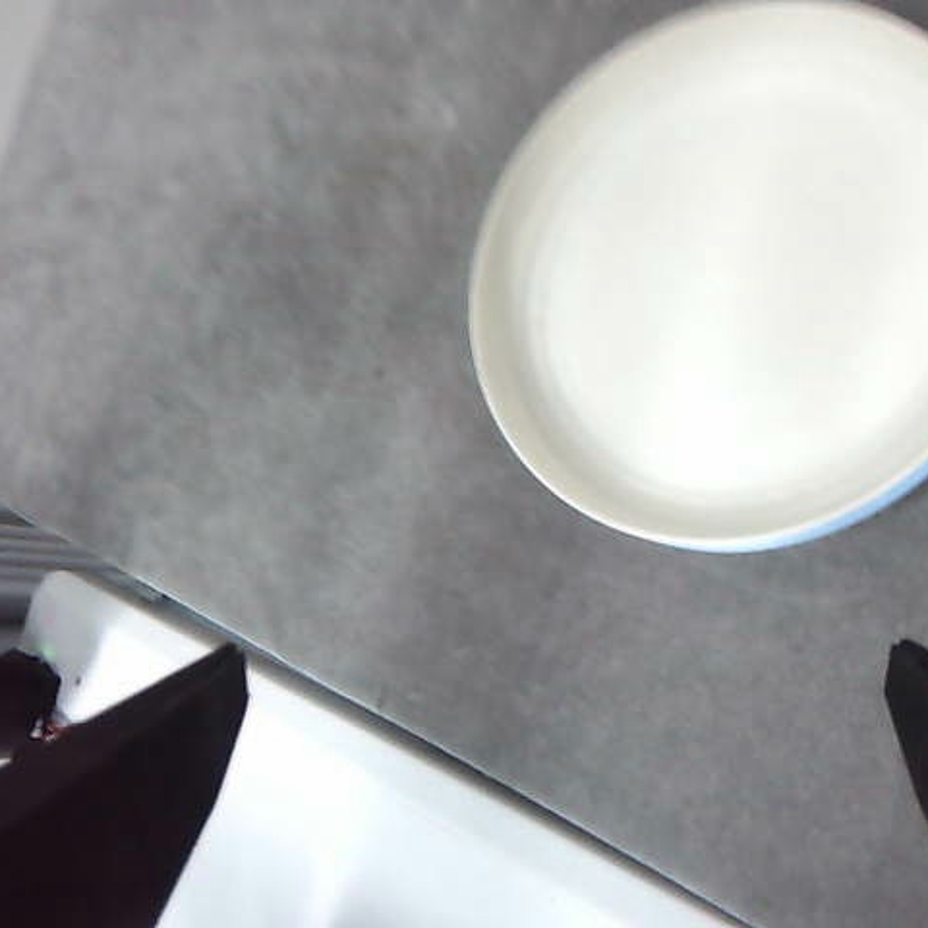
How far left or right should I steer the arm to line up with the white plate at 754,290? 7.1 cm right
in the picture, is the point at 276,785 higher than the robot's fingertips no
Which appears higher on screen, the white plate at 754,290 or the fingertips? the white plate at 754,290
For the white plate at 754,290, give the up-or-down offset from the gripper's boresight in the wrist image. 1.3 cm up
